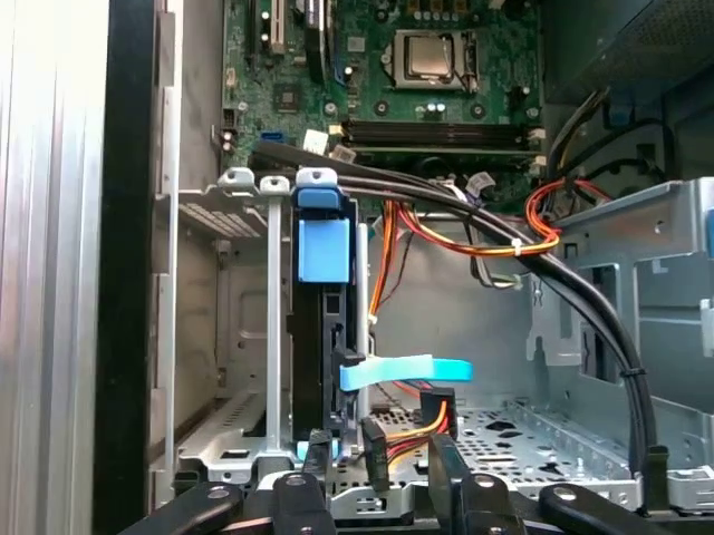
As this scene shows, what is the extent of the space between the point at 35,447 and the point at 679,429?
0.414 metres

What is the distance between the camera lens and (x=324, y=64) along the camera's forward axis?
0.929 ft

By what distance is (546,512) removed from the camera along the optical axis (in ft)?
0.337

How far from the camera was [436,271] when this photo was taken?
348 mm

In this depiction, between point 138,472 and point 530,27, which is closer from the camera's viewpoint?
point 138,472

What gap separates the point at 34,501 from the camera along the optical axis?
324mm

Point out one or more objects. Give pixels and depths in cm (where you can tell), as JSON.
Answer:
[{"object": "black connector", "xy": [376, 438], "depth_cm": 16.5}, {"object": "light blue flat cable", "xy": [402, 371]}, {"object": "silver drive cage", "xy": [275, 323], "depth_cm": 18.7}, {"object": "disk", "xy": [321, 336], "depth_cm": 18.8}]

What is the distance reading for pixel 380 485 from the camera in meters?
0.168

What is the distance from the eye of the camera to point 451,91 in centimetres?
33.7

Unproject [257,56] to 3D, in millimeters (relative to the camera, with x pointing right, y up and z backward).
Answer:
(-76, 164, -331)

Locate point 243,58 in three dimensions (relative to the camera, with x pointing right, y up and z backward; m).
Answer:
(-0.086, 0.162, -0.331)

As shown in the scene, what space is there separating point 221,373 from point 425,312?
162 mm

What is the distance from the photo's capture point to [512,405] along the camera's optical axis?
319 millimetres

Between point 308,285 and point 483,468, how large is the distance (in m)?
0.128

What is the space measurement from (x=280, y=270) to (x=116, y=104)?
90 millimetres

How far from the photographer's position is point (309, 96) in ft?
1.091

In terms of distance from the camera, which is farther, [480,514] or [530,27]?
[530,27]

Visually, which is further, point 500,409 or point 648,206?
point 500,409
